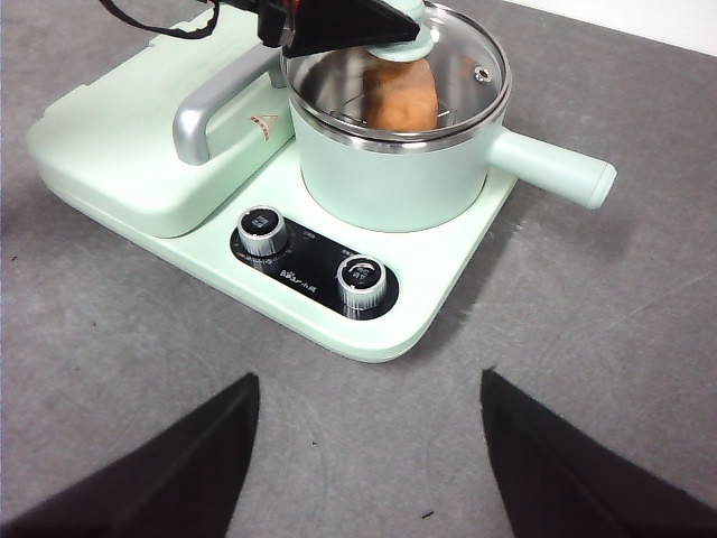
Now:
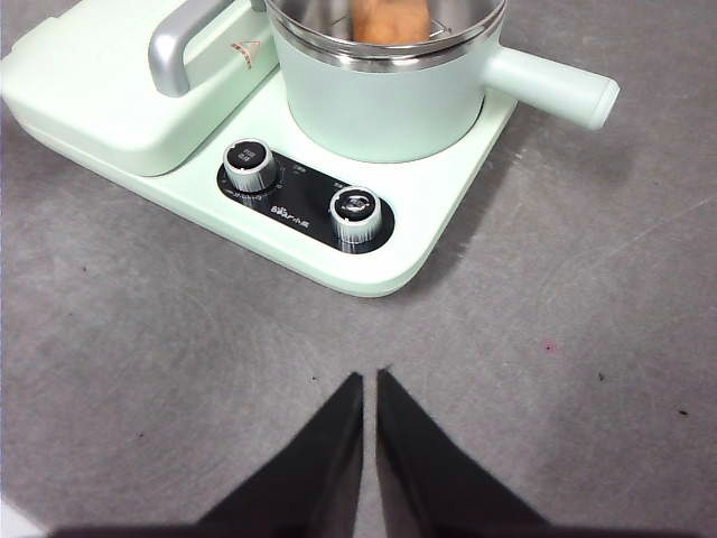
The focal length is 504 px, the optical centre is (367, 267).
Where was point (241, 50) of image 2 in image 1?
[259, 124]
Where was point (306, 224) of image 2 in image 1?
[313, 289]
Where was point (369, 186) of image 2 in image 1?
[375, 255]
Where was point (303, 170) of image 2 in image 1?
[312, 237]
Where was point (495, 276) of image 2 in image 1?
[496, 344]
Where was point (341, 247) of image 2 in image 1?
[346, 312]
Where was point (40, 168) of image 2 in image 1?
[59, 223]
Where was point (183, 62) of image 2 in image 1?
[205, 134]
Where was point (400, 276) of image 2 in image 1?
[403, 343]
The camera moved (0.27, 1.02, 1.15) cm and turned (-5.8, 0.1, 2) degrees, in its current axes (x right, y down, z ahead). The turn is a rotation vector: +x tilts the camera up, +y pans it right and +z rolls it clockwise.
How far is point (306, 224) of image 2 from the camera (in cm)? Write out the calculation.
Same point in image 1: (313, 289)
Lens distortion: small
Without the rotation = (313, 289) rotated by (5.8, -0.1, -2) degrees = (312, 240)
Disparity in y = 240 − 224 = 16 px
Pixels from centre = 240 − 267 = -27 px
Depth = (focal length × move down − pixels from centre × move ahead) / disparity = (504 × 1.02 − (-27) × 1.15) / 16 = (514.08 − (-31.05)) / 16 = 545.13 / 16 = 34.1 cm
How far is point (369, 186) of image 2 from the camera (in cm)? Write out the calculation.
Same point in image 1: (375, 255)
Lens distortion: small
Without the rotation = (375, 255) rotated by (5.8, -0.1, -2) degrees = (373, 203)
Disparity in y = 203 − 186 = 17 px
Pixels from centre = 203 − 267 = -64 px
Depth = (focal length × move down − pixels from centre × move ahead) / disparity = (504 × 1.02 − (-64) × 1.15) / 17 = (514.08 − (-73.6)) / 17 = 587.68 / 17 = 34.6 cm
